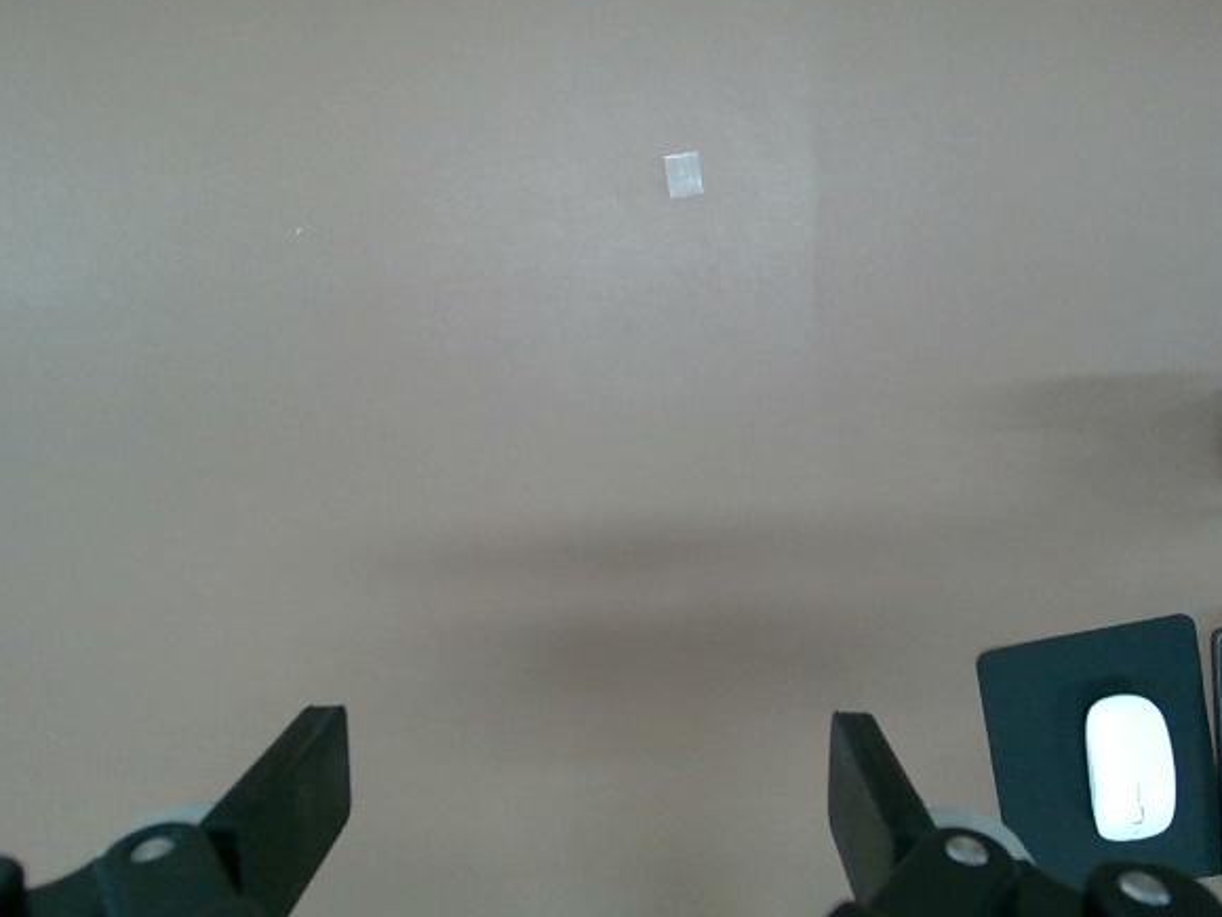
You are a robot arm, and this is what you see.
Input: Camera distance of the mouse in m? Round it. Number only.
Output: 0.59
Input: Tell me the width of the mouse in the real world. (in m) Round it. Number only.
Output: 0.06
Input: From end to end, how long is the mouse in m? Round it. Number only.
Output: 0.11
